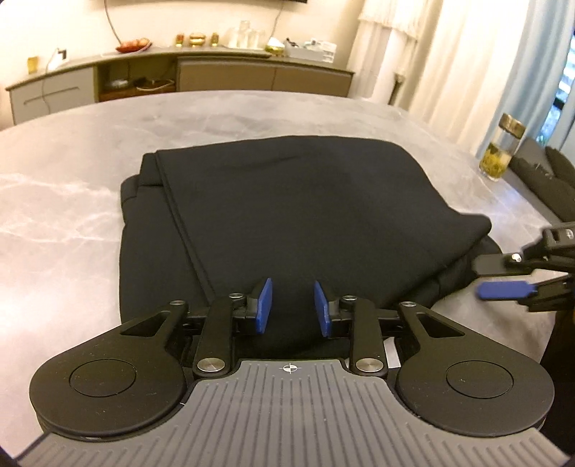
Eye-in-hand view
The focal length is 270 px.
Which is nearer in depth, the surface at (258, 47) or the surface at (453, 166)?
the surface at (453, 166)
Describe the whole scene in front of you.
A folded black cloth lies on a pale table, with a black gripper with blue-tipped fingers in front of it and part of another similar gripper at the right edge. Behind the table is a long low cabinet with various small items on top, against a light wall. Light curtains hang by a window on the right, and a small jar-like container stands near the table's right edge.
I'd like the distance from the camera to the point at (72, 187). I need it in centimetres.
20.1 cm
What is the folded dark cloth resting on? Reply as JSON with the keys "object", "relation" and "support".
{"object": "folded dark cloth", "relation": "on", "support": "table"}
